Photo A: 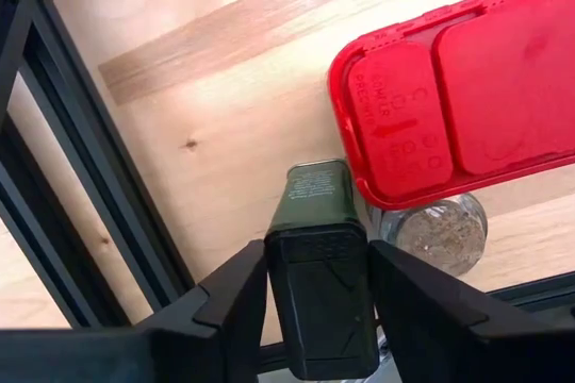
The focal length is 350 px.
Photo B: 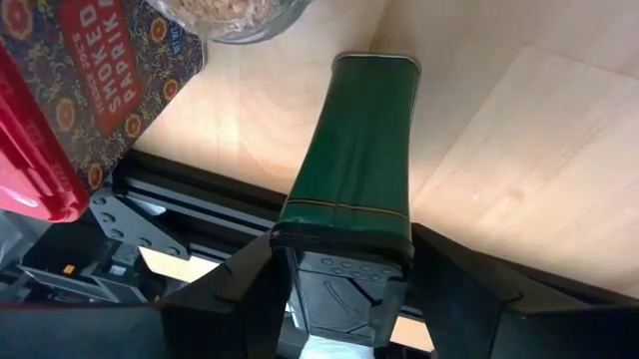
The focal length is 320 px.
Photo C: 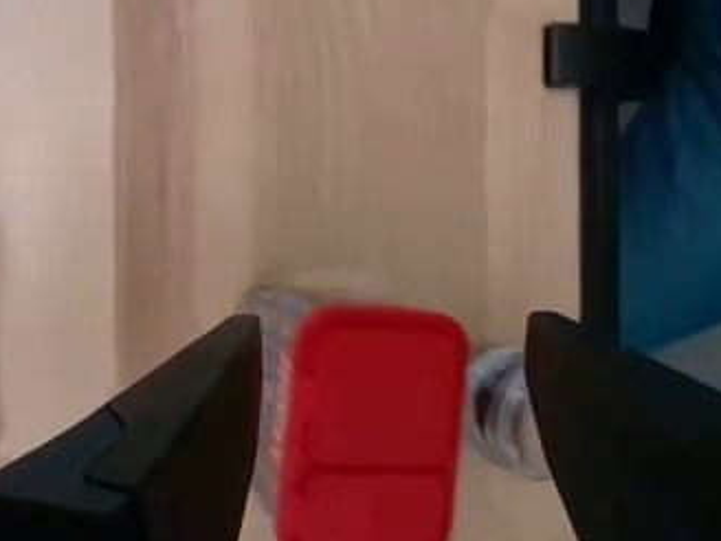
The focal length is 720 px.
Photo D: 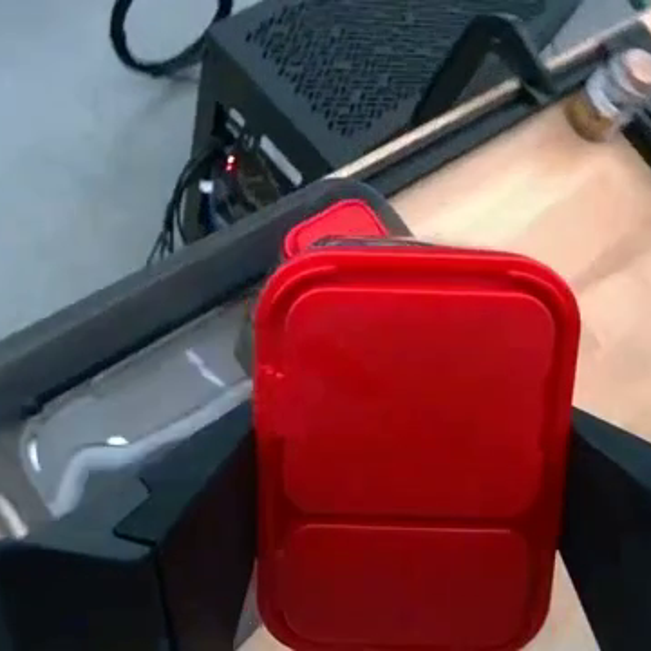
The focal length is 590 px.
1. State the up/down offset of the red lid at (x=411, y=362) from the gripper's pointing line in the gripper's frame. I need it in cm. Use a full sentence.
The vertical component of the red lid at (x=411, y=362)'s offset from the gripper axis, in the wrist image, is 2.3 cm up.
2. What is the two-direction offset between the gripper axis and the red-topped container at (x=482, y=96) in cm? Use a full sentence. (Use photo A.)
In the wrist camera view, aligning the jaws with the red-topped container at (x=482, y=96) takes a move of 4.0 cm to the right and 4.9 cm up.
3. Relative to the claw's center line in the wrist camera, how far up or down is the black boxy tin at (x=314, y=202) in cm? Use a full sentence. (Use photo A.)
In the end effector's frame, the black boxy tin at (x=314, y=202)'s up/down displacement from the approach line is 1.2 cm up.
